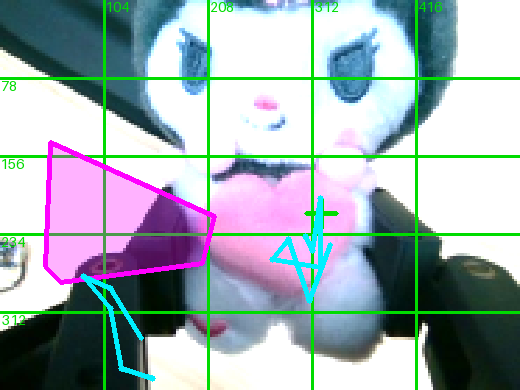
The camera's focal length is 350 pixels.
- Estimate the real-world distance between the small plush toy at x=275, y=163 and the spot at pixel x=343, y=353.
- Close to 4.5 cm.
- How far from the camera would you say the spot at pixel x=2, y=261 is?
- Its depth is about 23.6 cm.
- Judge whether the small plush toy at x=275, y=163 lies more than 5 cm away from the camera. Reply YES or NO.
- YES
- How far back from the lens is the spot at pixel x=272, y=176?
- It's roughly 8.1 cm from the lens.
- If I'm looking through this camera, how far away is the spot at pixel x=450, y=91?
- Roughly 23.0 cm from the viewpoint.
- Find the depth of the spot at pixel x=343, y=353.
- The depth is 8.0 cm.
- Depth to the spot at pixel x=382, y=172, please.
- Somewhere near 23.2 cm.
